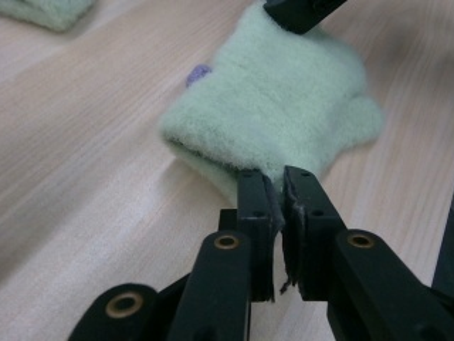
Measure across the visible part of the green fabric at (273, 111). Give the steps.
Actual span ≈ 6.7 cm
Endpoints: (213, 63), (334, 159)
Span in the image = √((334 − 213)² + (159 − 63)²) = 154 px
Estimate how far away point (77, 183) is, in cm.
11.1
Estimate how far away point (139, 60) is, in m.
0.146
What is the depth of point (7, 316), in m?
0.089
